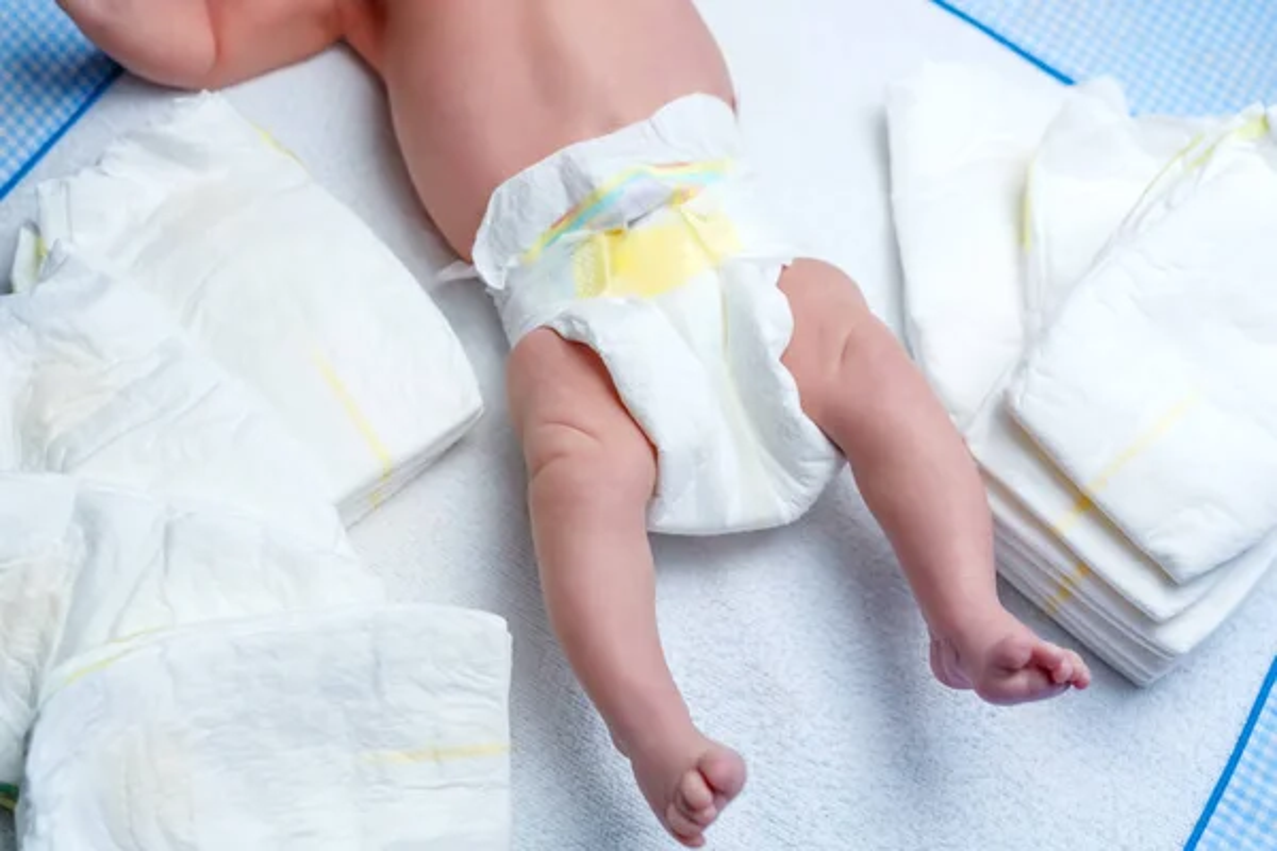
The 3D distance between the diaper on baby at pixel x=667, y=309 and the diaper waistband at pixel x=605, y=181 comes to 2.3 inches.
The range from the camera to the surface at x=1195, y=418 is 35.0 inches.
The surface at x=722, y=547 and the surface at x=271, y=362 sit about 7.8 inches from each other.
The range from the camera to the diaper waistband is 36.1 inches.
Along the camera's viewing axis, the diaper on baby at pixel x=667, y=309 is 35.7 inches out.
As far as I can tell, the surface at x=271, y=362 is 35.6 inches from the camera.
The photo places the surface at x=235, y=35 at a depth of 39.0 inches.
